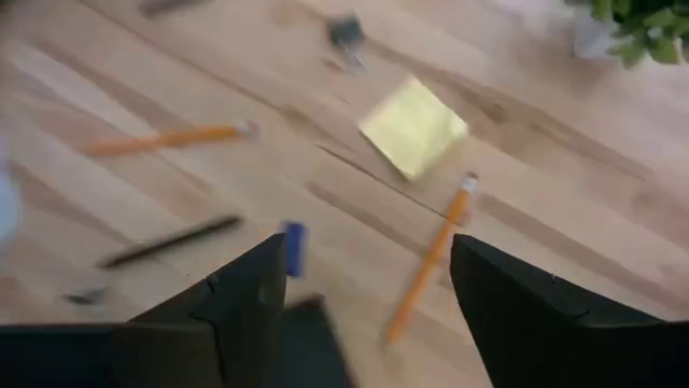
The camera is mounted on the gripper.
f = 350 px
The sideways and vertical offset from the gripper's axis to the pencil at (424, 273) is 6.6 centimetres right and 13.1 centimetres down.
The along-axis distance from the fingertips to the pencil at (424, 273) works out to 18.6 centimetres.
